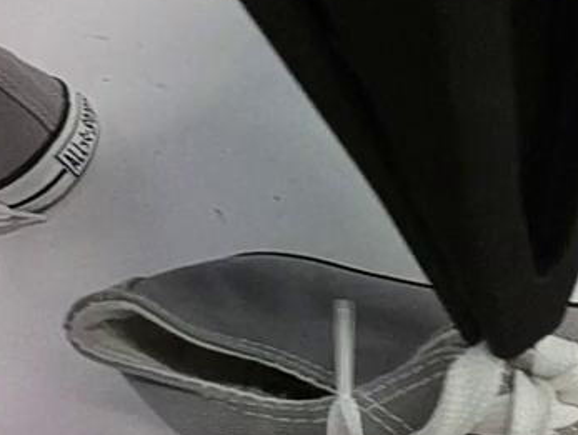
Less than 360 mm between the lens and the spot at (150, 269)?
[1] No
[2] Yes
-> [2]
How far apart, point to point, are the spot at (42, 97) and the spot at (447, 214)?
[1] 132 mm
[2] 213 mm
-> [2]
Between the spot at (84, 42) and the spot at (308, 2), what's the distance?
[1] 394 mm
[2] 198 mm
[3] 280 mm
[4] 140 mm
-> [3]
